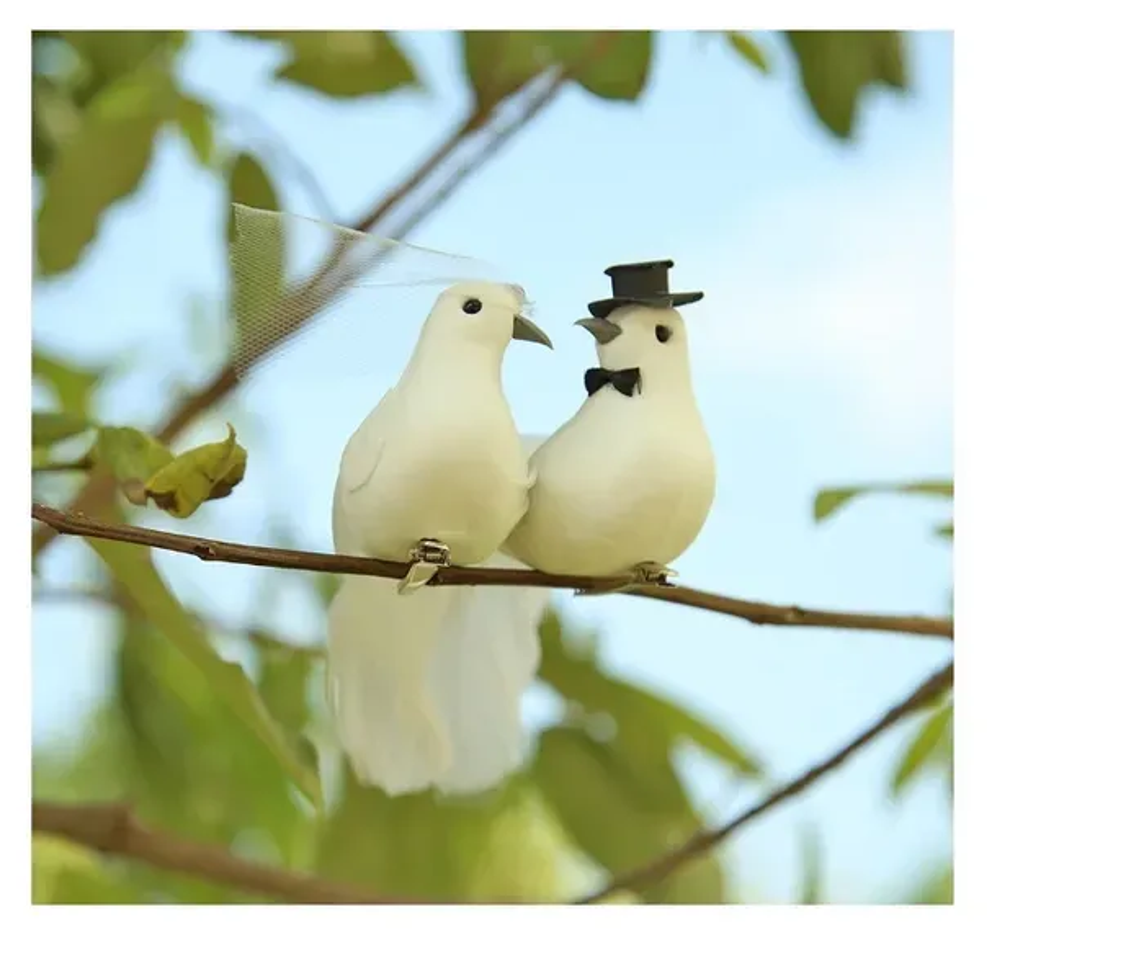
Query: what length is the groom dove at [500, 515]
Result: Roughly 15.1cm.
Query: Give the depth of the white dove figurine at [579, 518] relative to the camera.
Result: Roughly 54.9cm.
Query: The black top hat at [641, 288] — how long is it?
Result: Roughly 2.9cm.
